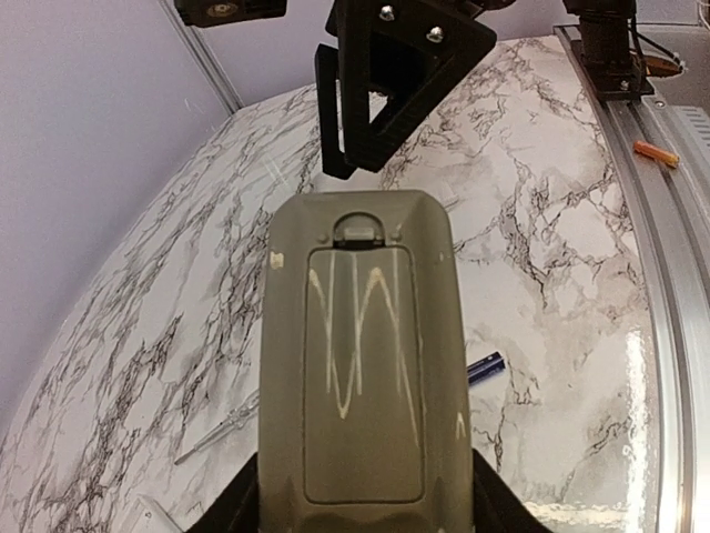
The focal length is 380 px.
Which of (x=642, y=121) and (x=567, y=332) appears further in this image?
(x=642, y=121)

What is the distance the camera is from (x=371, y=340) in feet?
0.26

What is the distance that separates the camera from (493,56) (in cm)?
47.9

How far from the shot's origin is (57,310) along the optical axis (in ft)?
1.59

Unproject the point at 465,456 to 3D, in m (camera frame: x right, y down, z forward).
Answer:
(0.021, 0.038, 0.069)

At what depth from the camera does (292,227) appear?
0.09 meters

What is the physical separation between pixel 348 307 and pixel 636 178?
0.915ft

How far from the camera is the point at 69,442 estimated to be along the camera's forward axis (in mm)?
285

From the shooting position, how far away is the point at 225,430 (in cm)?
23.2

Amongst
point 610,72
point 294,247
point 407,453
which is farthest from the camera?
point 610,72

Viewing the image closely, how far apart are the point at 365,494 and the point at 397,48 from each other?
0.17 metres

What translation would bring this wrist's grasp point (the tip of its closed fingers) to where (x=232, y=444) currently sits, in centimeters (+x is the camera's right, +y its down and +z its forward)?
(-8.7, 6.0, 13.0)

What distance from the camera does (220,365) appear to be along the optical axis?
27.5 cm

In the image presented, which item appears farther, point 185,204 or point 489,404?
point 185,204

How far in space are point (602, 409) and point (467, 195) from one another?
7.71 inches

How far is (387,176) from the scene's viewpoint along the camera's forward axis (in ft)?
1.17

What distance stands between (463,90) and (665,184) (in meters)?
0.29

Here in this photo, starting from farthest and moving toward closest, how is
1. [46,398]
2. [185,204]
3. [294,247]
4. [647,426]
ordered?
[185,204] → [46,398] → [647,426] → [294,247]

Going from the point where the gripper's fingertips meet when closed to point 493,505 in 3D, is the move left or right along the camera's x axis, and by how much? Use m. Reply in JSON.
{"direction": "right", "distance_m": 0.025}

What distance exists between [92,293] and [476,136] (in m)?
0.57

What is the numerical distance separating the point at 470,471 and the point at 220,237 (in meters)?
0.40

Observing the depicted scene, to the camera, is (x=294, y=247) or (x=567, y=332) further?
(x=567, y=332)

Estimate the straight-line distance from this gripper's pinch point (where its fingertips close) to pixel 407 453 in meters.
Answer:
0.03

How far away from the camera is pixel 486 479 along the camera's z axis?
7.3cm

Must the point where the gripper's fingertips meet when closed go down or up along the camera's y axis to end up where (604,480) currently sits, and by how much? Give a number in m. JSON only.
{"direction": "down", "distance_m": 0.042}

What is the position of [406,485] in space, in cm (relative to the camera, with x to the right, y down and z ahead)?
(0.9, 4.1, 6.6)

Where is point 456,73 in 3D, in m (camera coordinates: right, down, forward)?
(0.038, -0.081, 0.133)
